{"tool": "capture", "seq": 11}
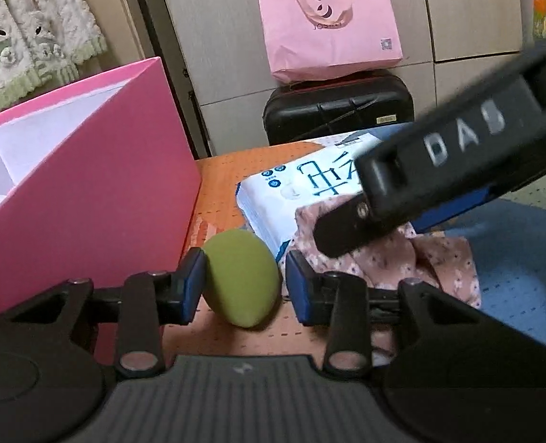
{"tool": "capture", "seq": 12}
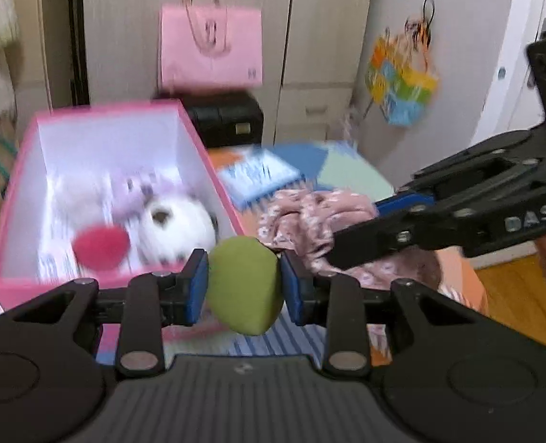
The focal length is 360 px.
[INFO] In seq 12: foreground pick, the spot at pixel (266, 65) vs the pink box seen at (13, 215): pink box seen at (13, 215)
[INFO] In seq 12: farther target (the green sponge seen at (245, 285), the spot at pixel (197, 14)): spot at pixel (197, 14)
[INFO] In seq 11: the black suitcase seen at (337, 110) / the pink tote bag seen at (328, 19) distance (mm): 216
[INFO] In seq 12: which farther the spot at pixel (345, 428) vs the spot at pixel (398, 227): spot at pixel (398, 227)
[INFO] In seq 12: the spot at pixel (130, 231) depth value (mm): 399
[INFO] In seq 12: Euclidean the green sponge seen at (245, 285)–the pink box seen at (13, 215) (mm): 248
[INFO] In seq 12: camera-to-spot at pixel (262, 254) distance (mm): 157
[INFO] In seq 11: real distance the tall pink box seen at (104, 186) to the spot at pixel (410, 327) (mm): 128
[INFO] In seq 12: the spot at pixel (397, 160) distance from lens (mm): 1224
